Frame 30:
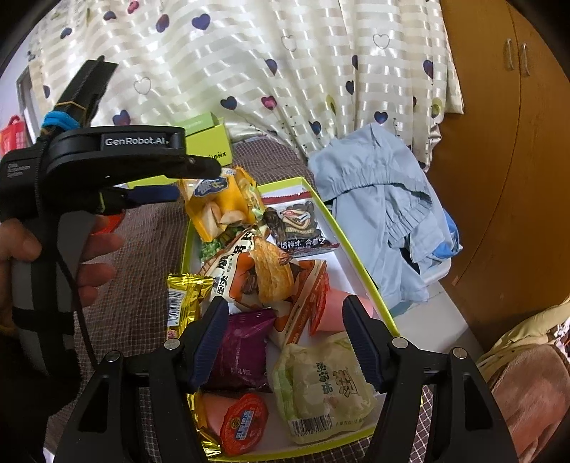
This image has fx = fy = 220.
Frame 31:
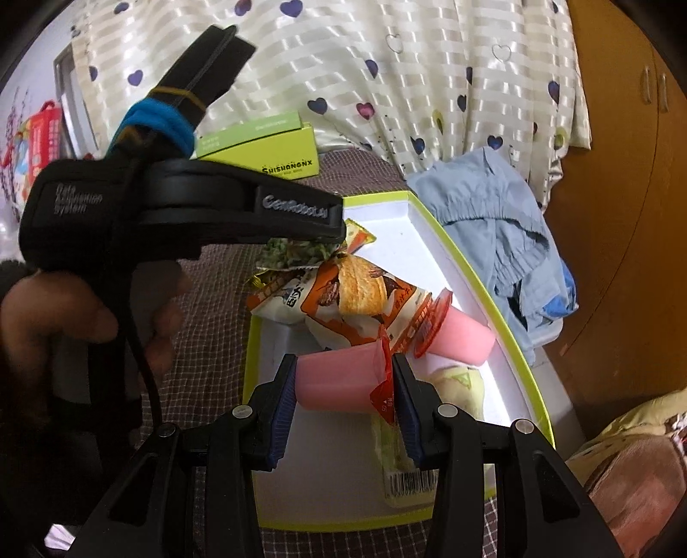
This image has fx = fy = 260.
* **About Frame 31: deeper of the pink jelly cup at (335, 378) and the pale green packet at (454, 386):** the pale green packet
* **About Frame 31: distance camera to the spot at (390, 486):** 9.9 centimetres
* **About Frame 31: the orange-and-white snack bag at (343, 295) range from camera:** 14.0 centimetres
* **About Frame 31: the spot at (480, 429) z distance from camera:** 6.2 centimetres
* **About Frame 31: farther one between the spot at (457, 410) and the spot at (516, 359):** the spot at (516, 359)
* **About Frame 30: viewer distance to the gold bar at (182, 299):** 13.5 centimetres
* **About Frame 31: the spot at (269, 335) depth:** 17.8 centimetres
